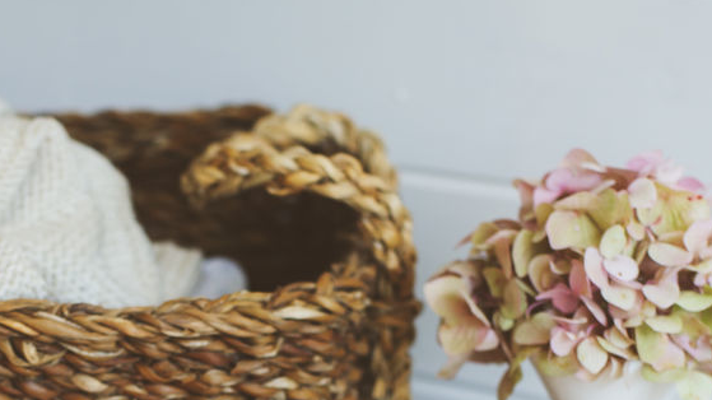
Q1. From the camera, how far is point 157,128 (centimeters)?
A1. About 98.2 cm

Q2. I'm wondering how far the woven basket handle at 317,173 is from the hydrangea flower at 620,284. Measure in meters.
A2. About 0.135 m

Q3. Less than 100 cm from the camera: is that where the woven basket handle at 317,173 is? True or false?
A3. True

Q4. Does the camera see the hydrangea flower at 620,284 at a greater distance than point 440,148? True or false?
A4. False

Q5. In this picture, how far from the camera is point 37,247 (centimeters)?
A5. About 81.3 cm

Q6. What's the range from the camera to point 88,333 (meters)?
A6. About 0.748 m

